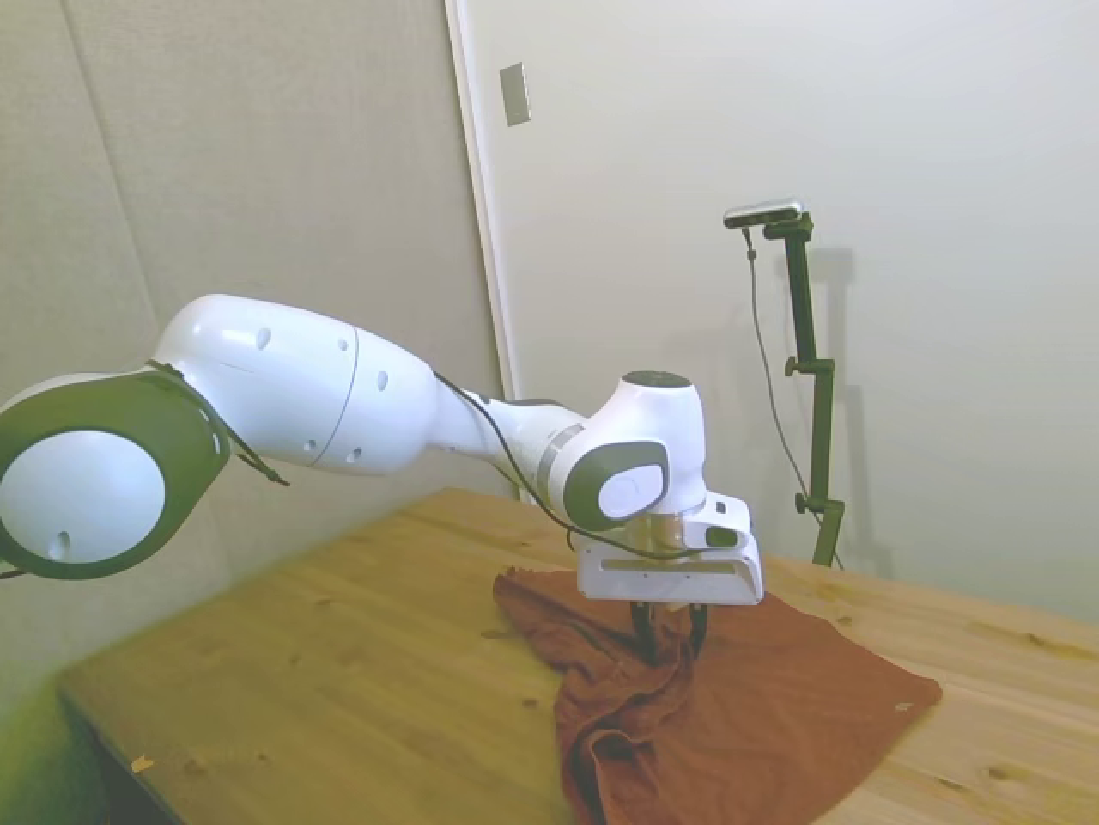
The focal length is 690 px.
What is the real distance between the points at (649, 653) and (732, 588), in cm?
13.3
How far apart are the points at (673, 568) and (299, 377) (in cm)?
44.2
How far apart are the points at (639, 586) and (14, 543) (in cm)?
55.0
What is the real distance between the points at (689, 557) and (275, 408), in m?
0.444
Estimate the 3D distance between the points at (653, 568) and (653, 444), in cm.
17.1
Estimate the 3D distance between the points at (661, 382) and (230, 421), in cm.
36.9
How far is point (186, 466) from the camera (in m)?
0.381
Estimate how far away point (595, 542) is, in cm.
73.1
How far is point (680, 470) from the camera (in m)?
0.654
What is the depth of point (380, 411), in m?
0.477
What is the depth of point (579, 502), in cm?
60.2
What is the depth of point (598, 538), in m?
0.731
